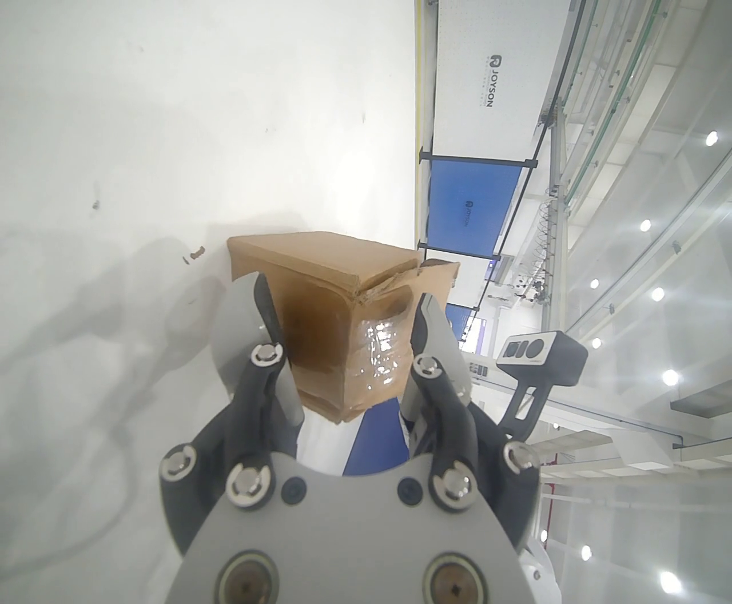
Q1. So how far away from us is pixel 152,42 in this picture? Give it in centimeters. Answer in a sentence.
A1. Pixel 152,42 lies at roughly 8.7 cm from the camera.

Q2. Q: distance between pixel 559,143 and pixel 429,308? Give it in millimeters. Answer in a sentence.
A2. Going straight from pixel 559,143 to pixel 429,308 covers 6521 mm.

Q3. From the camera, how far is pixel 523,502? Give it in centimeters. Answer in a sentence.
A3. Pixel 523,502 has a depth from the camera of 6.6 cm.

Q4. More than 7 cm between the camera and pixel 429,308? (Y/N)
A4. Y.

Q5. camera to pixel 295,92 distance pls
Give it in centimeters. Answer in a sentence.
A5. In this image, the depth of pixel 295,92 is roughly 16.1 cm.

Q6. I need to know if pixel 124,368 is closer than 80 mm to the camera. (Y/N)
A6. N.

